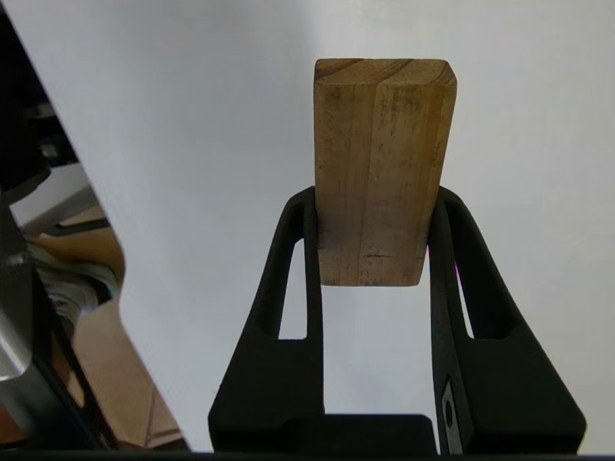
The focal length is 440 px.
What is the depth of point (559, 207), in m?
0.317
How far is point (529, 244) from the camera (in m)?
0.328
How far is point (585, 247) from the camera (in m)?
0.336
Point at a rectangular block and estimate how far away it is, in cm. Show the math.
Position in the image: (380, 170)
Edges: (314, 172), (441, 172)
Size in the image = 441 - 314 = 127 px
Physical size ~ 3.2 cm
Distance = focal length * physical size / size in the image = 440 * 3.2 / 127 = 11.1 cm
